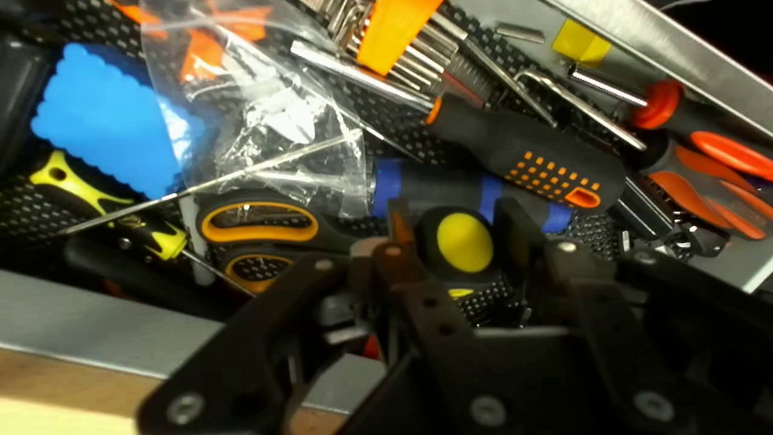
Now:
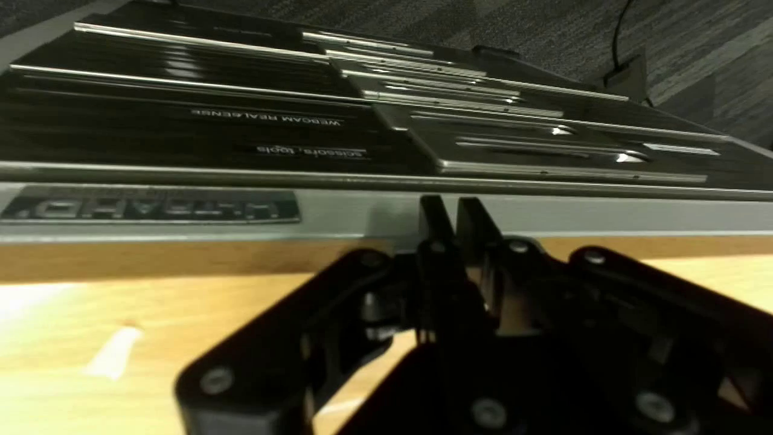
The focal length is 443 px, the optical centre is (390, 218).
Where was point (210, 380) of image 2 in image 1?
on the gripper
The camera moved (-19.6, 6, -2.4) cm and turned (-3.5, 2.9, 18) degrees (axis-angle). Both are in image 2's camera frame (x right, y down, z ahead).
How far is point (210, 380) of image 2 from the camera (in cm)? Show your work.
In image 1: it moves with the camera, so can't triangulate
Depth by eye ≈ 7.7 cm
